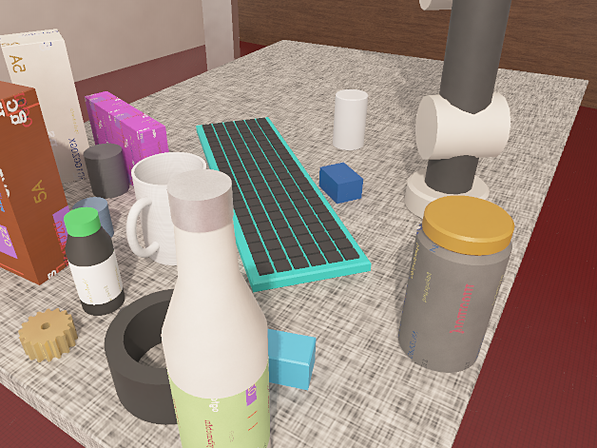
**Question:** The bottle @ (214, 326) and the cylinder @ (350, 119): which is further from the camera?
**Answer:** The cylinder

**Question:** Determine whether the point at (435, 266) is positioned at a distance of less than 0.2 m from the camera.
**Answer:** Nope

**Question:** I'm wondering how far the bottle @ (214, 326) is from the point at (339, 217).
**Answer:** 0.401 m

